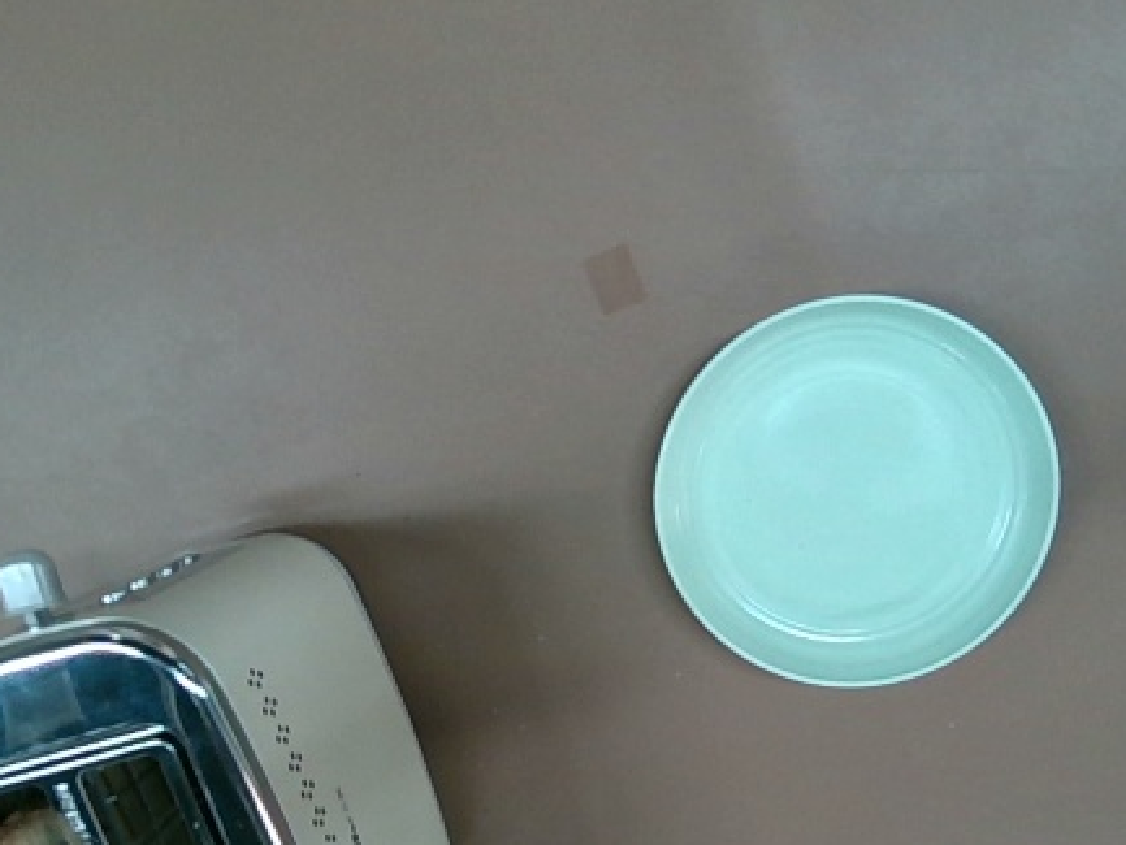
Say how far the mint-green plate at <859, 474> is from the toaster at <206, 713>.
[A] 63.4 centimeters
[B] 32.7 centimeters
[B] 32.7 centimeters
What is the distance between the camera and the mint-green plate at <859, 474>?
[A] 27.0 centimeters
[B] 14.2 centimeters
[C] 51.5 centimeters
[C] 51.5 centimeters
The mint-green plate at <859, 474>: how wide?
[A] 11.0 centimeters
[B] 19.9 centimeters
[B] 19.9 centimeters
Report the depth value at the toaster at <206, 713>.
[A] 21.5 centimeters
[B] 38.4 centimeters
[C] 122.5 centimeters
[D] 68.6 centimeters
[B] 38.4 centimeters
